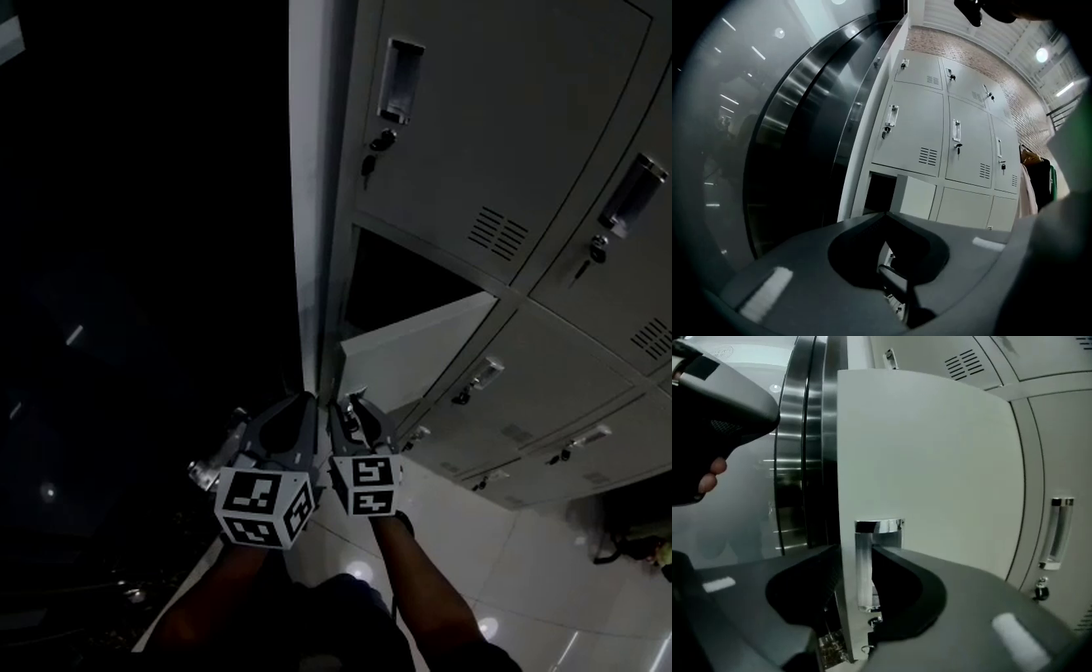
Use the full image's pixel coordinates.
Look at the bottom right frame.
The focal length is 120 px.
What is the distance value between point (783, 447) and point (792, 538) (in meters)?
0.315

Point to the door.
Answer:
(927,457)

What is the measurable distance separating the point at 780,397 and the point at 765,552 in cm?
56.7

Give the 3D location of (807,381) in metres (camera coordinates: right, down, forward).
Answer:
(-0.280, -0.487, 0.298)

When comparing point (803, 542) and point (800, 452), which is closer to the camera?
point (800, 452)

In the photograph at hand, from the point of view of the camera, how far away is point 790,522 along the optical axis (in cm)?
35.6

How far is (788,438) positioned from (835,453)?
0.254 m

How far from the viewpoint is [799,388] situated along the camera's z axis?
0.951 feet

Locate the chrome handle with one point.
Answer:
(862, 564)

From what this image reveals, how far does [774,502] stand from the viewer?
31.6 centimetres

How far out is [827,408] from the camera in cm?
20.5

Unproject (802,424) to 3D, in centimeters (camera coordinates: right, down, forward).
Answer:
(-27.8, -27.9, 32.9)

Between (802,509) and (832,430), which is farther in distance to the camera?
(802,509)

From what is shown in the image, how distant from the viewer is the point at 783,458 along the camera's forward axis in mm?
313

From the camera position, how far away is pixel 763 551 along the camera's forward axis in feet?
0.994

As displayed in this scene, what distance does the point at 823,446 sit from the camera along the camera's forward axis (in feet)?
0.704

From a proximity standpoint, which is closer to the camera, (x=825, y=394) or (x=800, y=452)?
(x=825, y=394)

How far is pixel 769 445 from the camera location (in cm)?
27.6

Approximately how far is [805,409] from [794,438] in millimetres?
119
